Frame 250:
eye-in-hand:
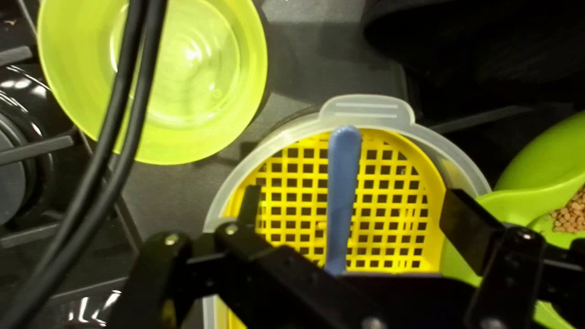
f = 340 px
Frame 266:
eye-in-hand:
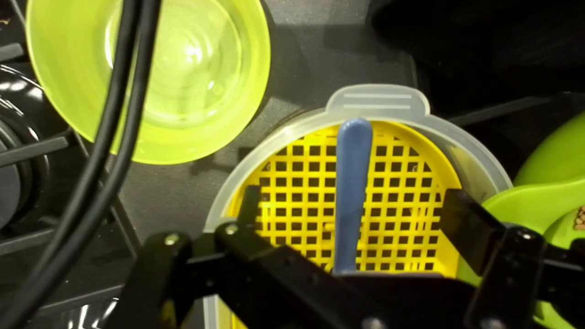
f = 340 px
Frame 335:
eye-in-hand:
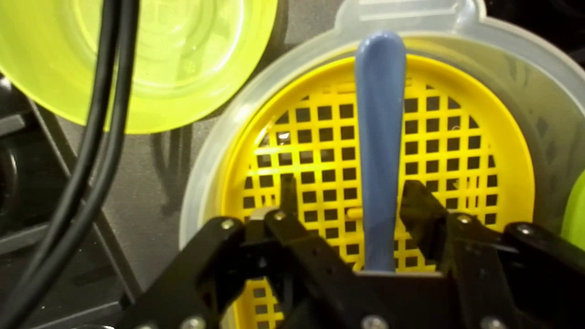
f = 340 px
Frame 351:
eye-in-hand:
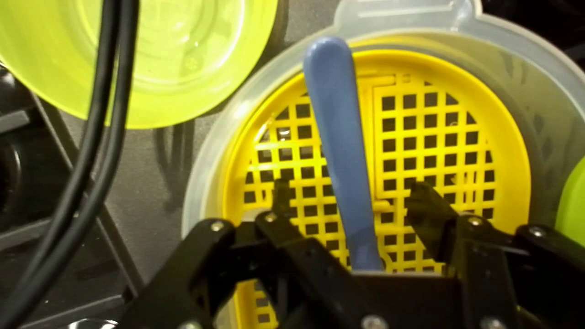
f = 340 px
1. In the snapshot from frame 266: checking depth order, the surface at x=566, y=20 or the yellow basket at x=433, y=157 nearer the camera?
The surface at x=566, y=20
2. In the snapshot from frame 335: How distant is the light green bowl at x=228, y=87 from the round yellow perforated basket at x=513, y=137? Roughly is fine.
Approx. 14 centimetres
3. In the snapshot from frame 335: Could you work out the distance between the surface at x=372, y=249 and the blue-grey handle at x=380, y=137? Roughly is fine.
Approx. 6 centimetres
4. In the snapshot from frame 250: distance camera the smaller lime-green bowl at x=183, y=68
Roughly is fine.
Approx. 23 centimetres
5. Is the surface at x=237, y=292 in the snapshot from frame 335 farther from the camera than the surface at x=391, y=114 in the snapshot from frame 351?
No
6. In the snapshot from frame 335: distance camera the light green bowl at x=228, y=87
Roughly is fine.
Approx. 15 centimetres
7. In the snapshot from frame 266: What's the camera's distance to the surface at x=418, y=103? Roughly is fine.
Approx. 16 centimetres
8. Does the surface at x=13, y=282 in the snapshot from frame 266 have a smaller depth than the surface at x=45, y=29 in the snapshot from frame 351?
No
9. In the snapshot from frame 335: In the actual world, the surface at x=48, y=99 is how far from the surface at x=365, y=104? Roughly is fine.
Approx. 13 centimetres
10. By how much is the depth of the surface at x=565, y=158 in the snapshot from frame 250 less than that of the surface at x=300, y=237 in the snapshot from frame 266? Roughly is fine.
6 centimetres
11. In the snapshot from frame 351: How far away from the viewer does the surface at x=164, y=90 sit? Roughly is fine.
Approx. 18 centimetres
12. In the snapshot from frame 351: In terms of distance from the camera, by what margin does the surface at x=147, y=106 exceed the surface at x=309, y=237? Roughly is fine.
Approx. 6 centimetres
